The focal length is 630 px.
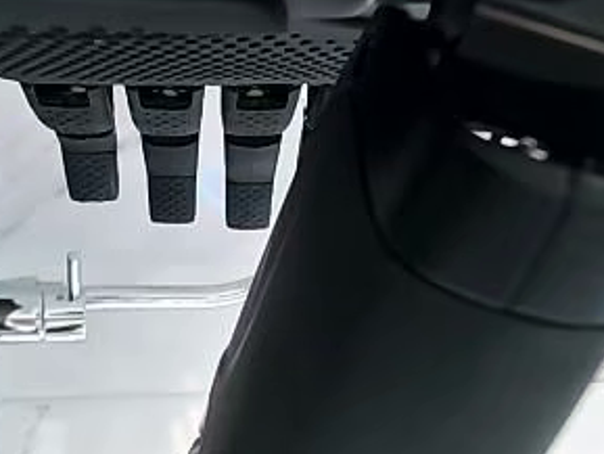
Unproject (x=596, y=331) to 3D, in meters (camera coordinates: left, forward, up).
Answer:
(-0.028, 0.064, -0.010)

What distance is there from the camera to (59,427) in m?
0.620

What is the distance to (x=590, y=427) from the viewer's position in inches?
30.08

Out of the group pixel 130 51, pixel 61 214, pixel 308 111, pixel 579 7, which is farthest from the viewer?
pixel 61 214

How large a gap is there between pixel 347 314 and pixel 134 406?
24.75 inches

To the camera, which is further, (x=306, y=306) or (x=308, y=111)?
(x=308, y=111)

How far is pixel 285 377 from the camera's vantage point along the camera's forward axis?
2.76 inches

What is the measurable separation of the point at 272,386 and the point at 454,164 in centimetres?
3.2

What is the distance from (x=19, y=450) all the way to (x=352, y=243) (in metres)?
0.659

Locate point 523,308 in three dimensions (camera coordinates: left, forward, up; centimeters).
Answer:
(-2.0, 6.2, -0.8)

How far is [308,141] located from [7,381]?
2.031 ft

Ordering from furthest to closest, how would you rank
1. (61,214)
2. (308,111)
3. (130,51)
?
(61,214)
(308,111)
(130,51)

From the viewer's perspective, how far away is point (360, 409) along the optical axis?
68 mm

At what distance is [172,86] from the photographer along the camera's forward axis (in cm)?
11.4

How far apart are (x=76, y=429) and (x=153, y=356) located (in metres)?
0.108

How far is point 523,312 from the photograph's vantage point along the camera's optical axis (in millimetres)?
62

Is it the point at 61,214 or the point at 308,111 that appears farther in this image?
the point at 61,214

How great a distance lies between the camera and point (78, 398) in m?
0.619

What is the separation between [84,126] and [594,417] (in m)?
0.765

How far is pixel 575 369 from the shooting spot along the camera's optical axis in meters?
0.066

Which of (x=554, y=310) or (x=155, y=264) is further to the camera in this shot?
(x=155, y=264)

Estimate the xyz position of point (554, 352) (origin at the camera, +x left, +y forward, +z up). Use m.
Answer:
(-0.024, 0.064, -0.012)

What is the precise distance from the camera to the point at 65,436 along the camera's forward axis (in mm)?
625
